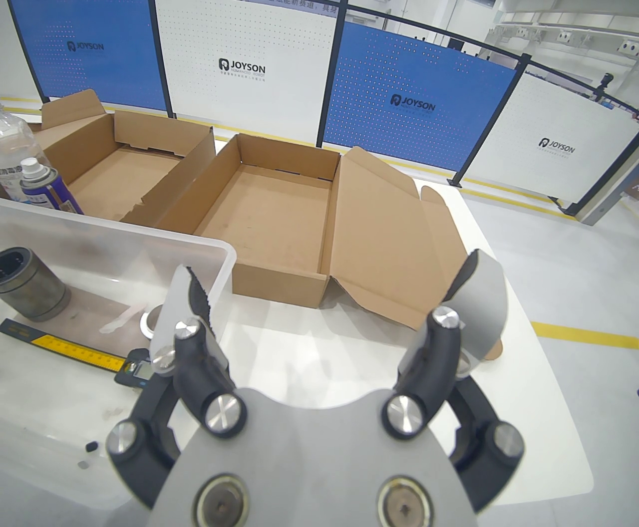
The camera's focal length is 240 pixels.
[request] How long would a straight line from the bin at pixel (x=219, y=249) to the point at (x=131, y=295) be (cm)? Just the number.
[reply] 14.8
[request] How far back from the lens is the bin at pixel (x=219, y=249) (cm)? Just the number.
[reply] 23.2
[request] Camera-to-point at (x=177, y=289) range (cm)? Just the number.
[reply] 9.6
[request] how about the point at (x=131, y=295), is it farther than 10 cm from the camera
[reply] Yes
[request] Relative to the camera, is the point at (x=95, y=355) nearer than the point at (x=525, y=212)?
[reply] Yes
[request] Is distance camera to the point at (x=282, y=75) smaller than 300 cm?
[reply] Yes
